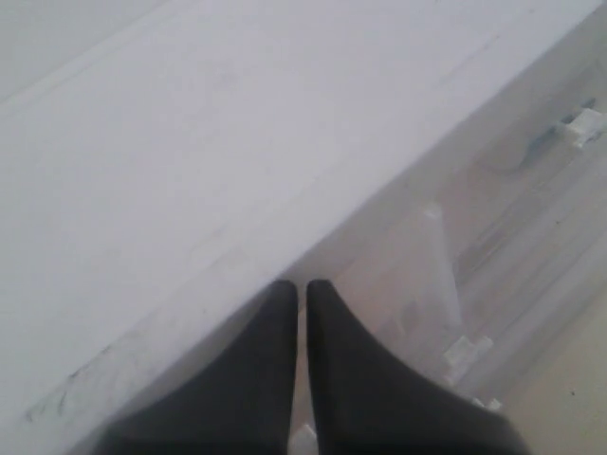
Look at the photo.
depth reading for the surface at 448,404 ... 2.5 inches
measured depth of the surface at 361,367 ... 3.0 inches
depth reading for the surface at 328,335 ... 3.5 inches
the surface at 263,340 camera distance ... 3.3 inches
the surface at 310,285 camera depth ... 4.5 inches
depth at the surface at 203,421 ... 2.2 inches
